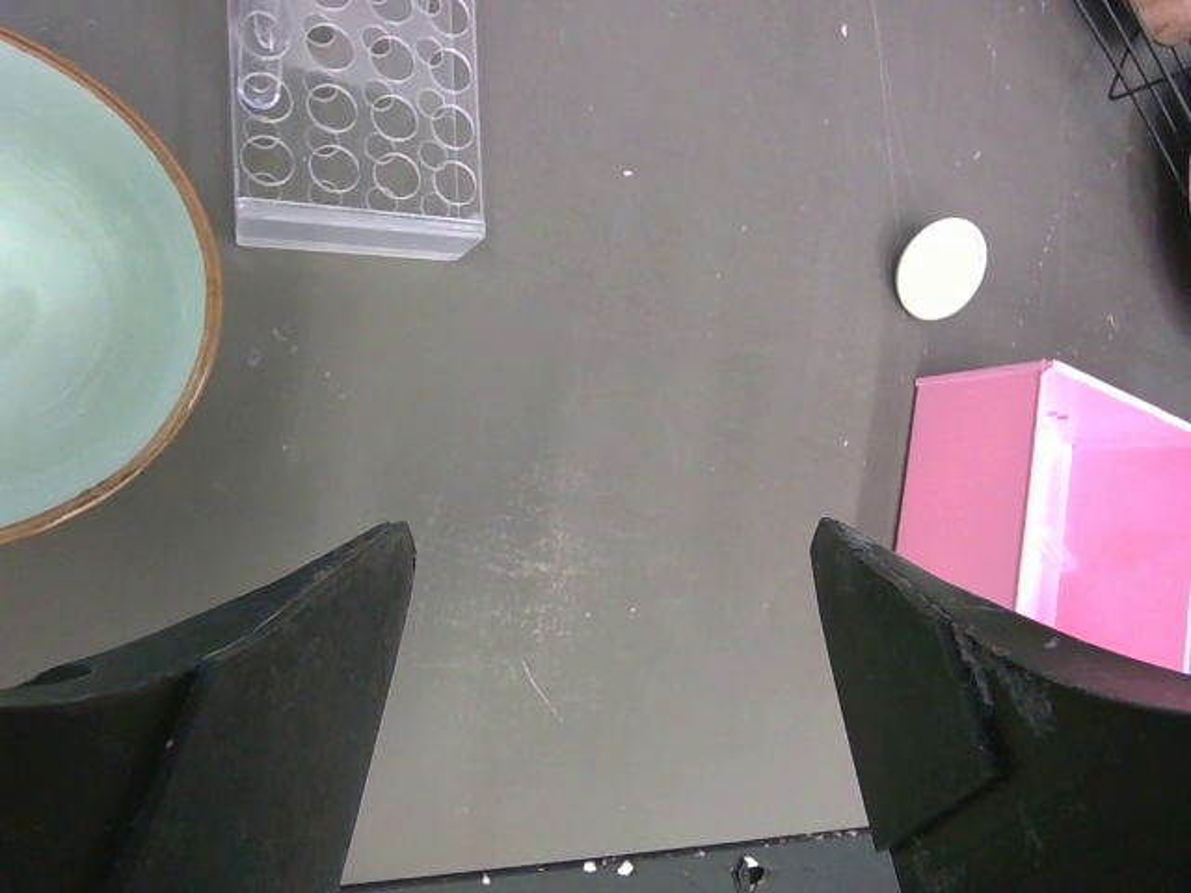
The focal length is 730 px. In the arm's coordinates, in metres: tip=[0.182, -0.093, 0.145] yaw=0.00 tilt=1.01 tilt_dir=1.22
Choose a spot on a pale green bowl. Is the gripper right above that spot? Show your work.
Pale green bowl: at (108, 265)
Spot straight below the gripper: (436, 517)
Offset right in the picture ≈ -0.101 m
Offset up in the picture ≈ 0.072 m
Picture right, in the arm's axes = (cos(yaw), sin(yaw)) = (cos(0.00), sin(0.00)) = (1.000, 0.000)
Picture up, in the arm's axes = (-sin(yaw), cos(yaw)) = (0.000, 1.000)
Move = offset right × picture right + offset up × picture up = -0.101 × (1.000, 0.000) + 0.072 × (0.000, 1.000) = (-0.101, 0.072) m
New position = tip + move = (0.182, -0.093) + (-0.101, 0.072) = (0.081, -0.021) m
Length of the move = √((-0.101)² + 0.072²) = 0.124 m
Lined up (within 0.02 m)? 0.124 ≥ 0.02, so no
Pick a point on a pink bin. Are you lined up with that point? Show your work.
Pink bin: at (1011, 460)
Spot straight below the gripper: (436, 517)
Offset right in the picture ≈ 0.247 m
Offset up in the picture ≈ 0.023 m
Picture right, in the arm's axes = (cos(yaw), sin(yaw)) = (cos(0.00), sin(0.00)) = (1.000, 0.000)
Picture up, in the arm's axes = (-sin(yaw), cos(yaw)) = (0.000, 1.000)
Move = offset right × picture right + offset up × picture up = 0.247 × (1.000, 0.000) + 0.023 × (0.000, 1.000) = (0.247, 0.023) m
New position = tip + move = (0.182, -0.093) + (0.247, 0.023) = (0.429, -0.070) m
Length of the move = √(0.247² + 0.023²) = 0.248 m
Lined up (within 0.02 m)? 0.248 ≥ 0.02, so no
